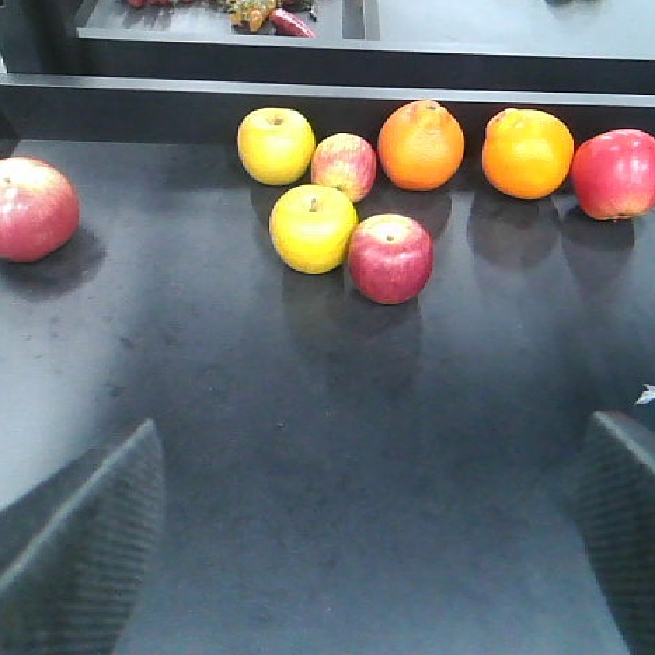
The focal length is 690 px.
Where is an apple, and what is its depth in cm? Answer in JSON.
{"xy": [18, 202], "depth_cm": 59.2}
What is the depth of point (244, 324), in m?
0.61
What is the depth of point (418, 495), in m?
0.51
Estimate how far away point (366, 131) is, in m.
0.78
